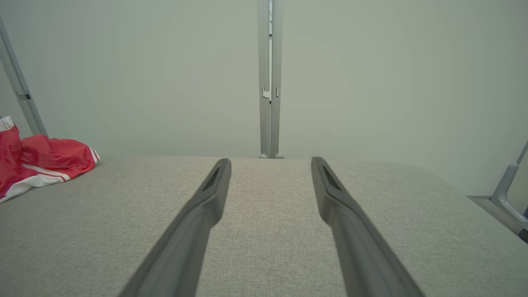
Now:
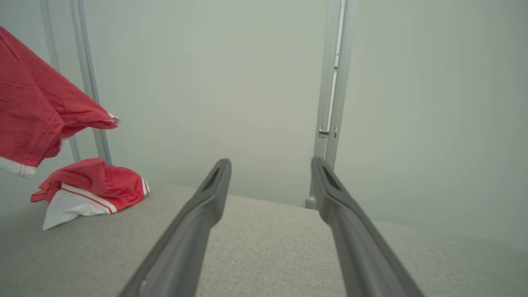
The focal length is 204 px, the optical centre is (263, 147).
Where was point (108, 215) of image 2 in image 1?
[62, 183]
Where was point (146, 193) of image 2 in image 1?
[96, 161]
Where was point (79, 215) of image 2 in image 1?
[32, 187]
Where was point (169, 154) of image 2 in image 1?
[117, 130]
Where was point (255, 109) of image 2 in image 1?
[200, 76]
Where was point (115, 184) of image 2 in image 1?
[62, 154]
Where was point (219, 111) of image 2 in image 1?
[163, 81]
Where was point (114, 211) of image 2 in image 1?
[68, 179]
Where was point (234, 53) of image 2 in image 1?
[172, 19]
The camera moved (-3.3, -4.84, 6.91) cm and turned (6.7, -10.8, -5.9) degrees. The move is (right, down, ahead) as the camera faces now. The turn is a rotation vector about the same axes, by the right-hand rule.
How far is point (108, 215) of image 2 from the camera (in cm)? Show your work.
Match in image 1: (62, 183)
Lens distortion: too large to triangulate
Depth: about 39.0 cm
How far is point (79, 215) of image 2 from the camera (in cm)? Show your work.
Match in image 1: (32, 187)
Lens distortion: too large to triangulate
Depth: about 38.7 cm
